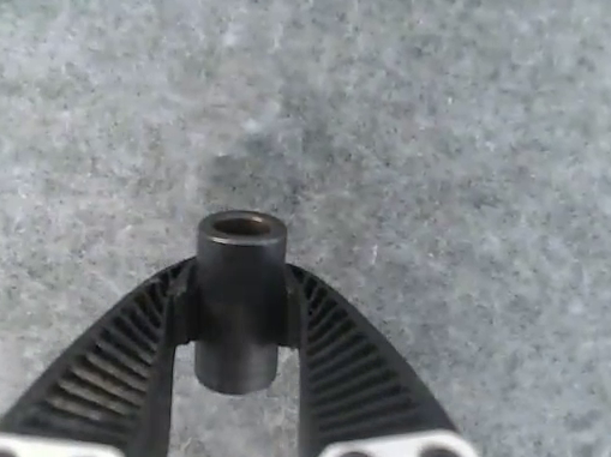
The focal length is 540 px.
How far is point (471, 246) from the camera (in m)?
0.147
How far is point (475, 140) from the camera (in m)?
0.146
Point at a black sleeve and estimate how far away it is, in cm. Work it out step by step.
Location: (237, 310)
Endpoints: (237, 210), (244, 393)
Span in pixels = √((244 − 237)² + (393 − 210)²) = 183 px
Real span ≈ 4.0 cm
Distance from the camera = focal length × real span / span in pixels = 540 × 4.0 / 183 = 11.8 cm
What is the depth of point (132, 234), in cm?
14.0
